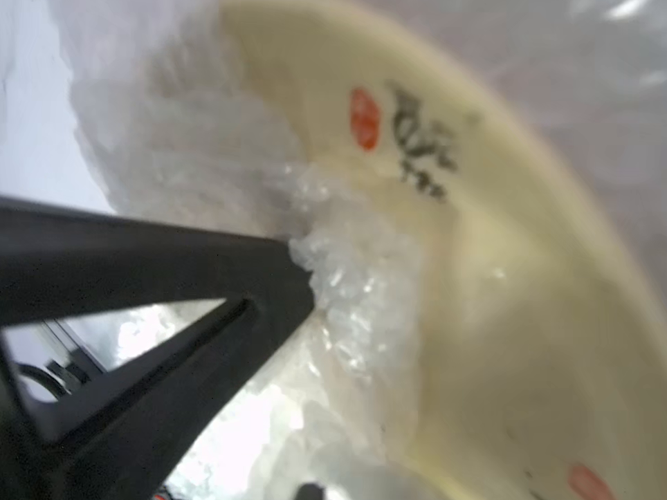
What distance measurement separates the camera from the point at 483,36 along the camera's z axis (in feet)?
0.22

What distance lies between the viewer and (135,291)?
0.256 feet

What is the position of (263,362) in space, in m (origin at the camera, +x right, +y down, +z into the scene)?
(-0.016, 0.023, 0.105)

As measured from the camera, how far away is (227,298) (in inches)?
3.69

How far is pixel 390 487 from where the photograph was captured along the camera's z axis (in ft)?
0.34

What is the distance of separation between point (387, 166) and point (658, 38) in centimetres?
4.5

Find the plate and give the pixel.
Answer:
(515, 280)

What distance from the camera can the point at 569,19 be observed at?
0.194 ft

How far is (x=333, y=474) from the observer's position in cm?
11.4

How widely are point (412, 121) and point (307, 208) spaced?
3.0 centimetres

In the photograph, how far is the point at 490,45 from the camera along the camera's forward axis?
68 millimetres

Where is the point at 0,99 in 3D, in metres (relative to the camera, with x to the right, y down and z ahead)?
(-0.219, -0.093, 0.310)

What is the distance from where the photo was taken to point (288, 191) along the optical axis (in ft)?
0.33
